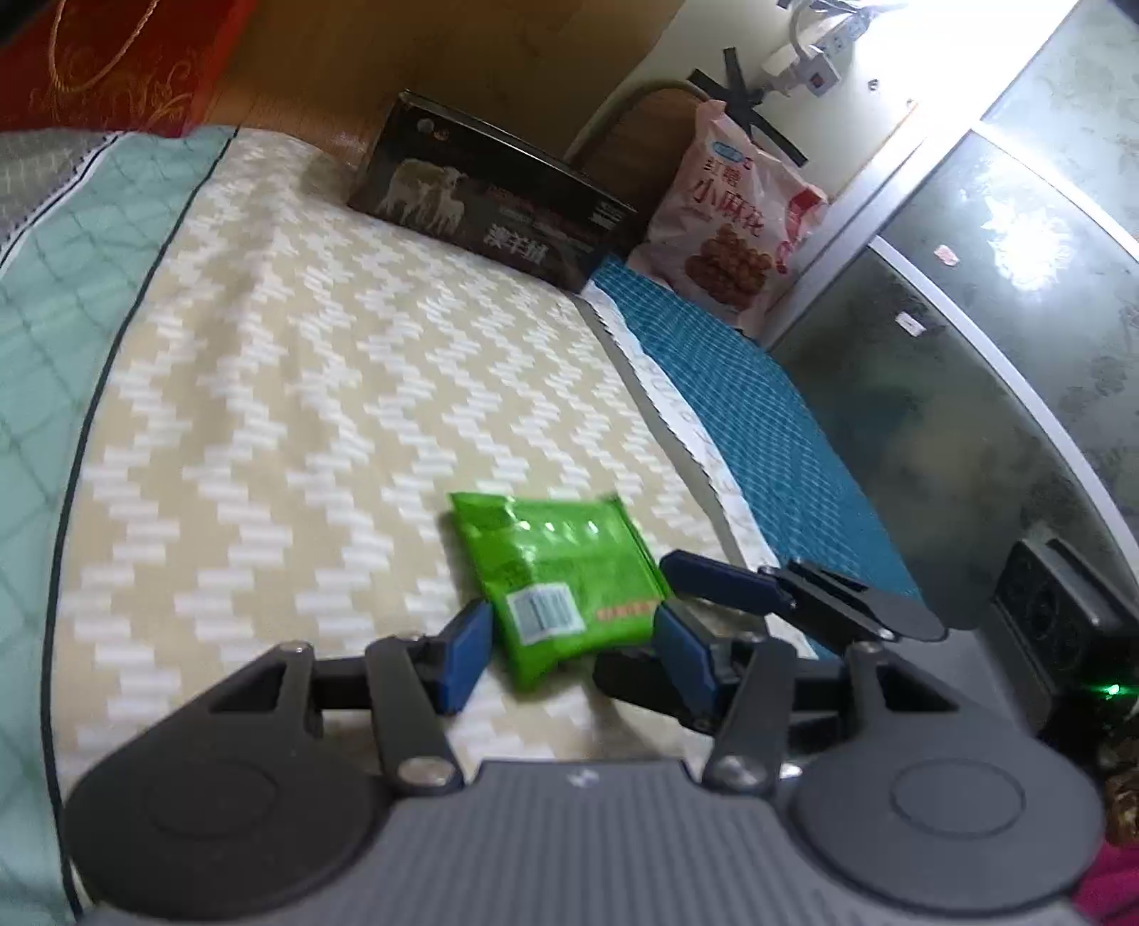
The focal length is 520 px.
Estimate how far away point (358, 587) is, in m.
0.14
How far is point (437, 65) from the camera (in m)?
0.36
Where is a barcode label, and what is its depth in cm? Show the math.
Position in the image: (546, 614)
Endpoints: (534, 585), (554, 635)
Size in the image = √((554 - 534)² + (635 - 585)²) = 54 px
Physical size ≈ 1.7 cm
Distance from the camera = focal length · physical size / size in the image = 520 · 1.7 / 54 = 16.4 cm
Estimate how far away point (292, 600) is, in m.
0.12
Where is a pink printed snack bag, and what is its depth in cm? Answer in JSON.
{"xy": [733, 216], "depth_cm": 51.0}
